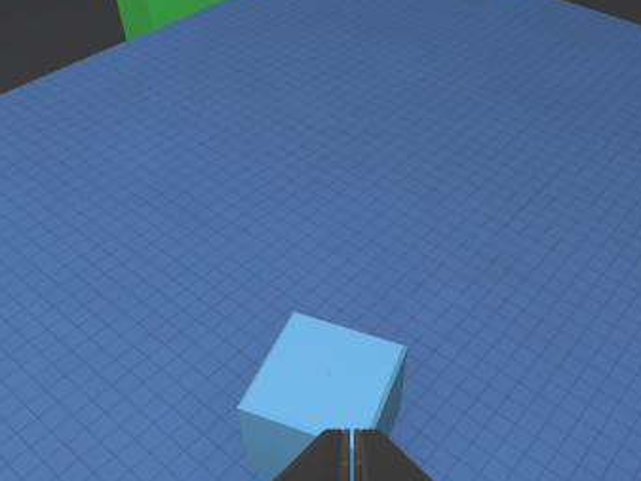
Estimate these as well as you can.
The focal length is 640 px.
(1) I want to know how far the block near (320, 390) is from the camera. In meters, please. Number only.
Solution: 0.204
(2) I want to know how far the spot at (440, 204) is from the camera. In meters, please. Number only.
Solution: 0.337
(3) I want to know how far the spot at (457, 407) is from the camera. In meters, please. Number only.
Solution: 0.247
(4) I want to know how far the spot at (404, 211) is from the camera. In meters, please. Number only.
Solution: 0.333
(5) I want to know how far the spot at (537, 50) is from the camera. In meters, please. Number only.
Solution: 0.458
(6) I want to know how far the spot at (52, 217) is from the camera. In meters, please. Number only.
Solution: 0.335
